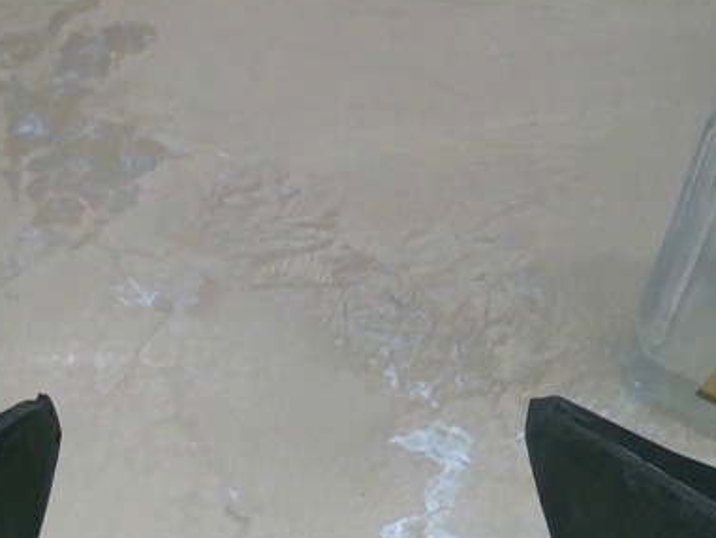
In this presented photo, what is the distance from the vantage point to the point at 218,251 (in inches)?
15.57

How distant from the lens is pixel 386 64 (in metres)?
0.423

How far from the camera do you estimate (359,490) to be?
342mm

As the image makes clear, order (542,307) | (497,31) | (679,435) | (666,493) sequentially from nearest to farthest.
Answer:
(666,493) → (679,435) → (542,307) → (497,31)

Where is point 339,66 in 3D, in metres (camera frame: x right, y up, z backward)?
(-0.010, 0.107, -0.428)

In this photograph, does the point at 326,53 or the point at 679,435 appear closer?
the point at 679,435

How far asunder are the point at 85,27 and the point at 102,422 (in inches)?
9.47

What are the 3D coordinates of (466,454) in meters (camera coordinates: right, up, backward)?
(0.043, -0.075, -0.341)

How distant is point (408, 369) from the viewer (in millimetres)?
359

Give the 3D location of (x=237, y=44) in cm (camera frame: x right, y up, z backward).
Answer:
(-6.7, 12.5, -44.5)

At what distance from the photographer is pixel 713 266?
0.212m

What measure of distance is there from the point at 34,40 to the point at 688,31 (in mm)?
365

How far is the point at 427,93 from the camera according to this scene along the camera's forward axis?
412mm

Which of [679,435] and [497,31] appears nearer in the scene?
[679,435]

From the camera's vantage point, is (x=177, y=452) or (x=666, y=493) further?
(x=177, y=452)

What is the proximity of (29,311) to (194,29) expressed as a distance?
18.3cm

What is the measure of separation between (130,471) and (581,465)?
0.278 m

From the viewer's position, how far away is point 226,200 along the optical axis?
40.6 cm

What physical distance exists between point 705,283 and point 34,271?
1.042 ft

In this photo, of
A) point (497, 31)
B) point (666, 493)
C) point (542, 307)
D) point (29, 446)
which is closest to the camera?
point (666, 493)

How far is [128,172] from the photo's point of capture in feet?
1.388

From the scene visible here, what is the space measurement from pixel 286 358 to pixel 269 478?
5.2 centimetres

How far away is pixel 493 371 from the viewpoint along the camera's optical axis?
35.2 cm
